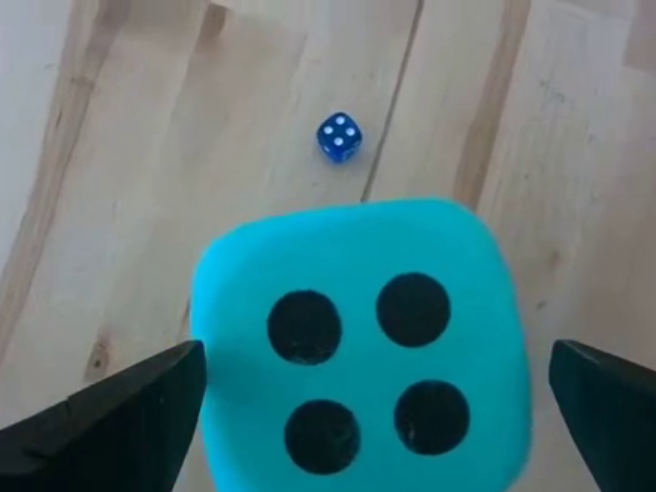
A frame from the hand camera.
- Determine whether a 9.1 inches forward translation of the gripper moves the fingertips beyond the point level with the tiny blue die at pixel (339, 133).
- Yes.
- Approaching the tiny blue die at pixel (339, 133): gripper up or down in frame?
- Up.
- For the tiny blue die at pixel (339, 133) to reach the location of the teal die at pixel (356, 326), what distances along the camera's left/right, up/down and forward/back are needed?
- 0.1 inches right, 2.6 inches down, 2.8 inches back.
